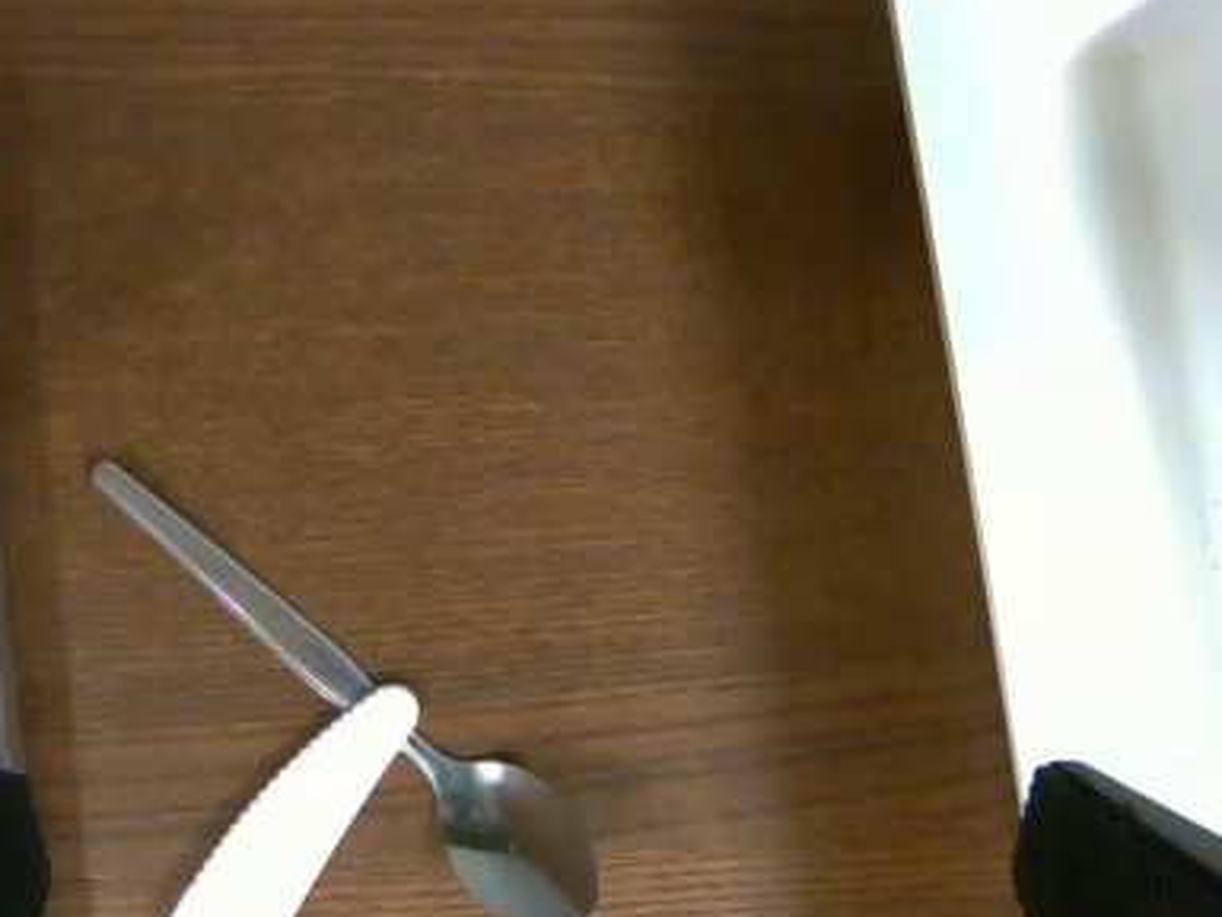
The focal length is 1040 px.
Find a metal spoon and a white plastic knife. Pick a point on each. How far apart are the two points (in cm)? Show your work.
Metal spoon: pixel (517, 842), depth ≈ 21.2 cm
White plastic knife: pixel (240, 902), depth ≈ 21.7 cm
Gap in the image plane ≈ 6.0 cm
Depth gap = 21.7 − 21.2 = 0.5 cm
Distance = √(gap in the image plane² + depth gap²) = √(6.0² + 0.5²) = 6.0 cm
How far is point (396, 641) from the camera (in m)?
0.227
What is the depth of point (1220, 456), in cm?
23.3
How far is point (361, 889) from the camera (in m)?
0.221
